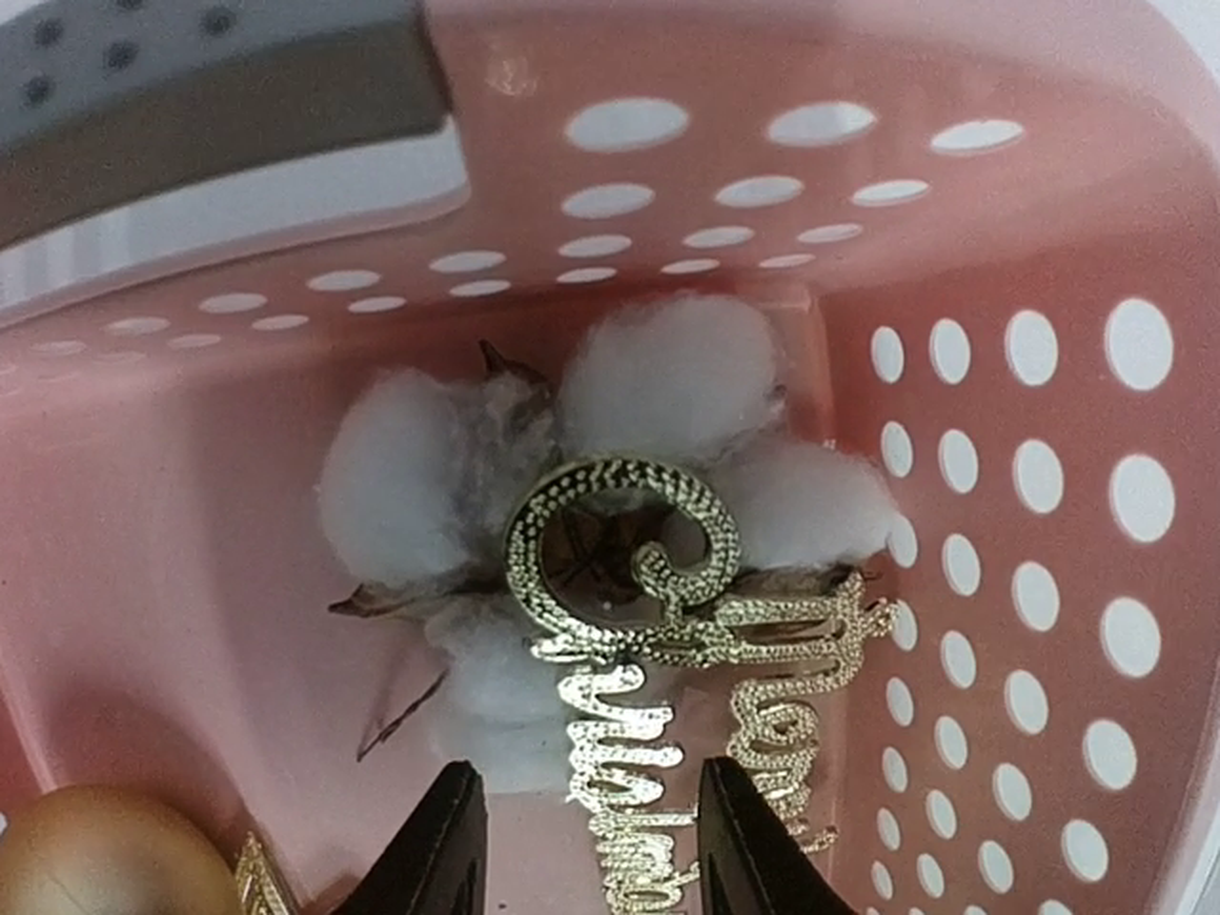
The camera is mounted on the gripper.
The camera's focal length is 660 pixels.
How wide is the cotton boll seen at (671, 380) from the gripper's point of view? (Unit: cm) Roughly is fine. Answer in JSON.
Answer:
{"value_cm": 3}
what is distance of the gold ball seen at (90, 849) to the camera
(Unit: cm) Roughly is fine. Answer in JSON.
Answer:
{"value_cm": 8}
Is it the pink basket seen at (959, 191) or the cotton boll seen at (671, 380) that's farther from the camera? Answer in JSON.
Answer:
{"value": "cotton boll"}
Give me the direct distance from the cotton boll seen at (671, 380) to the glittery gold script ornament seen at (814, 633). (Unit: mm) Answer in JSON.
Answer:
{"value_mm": 46}
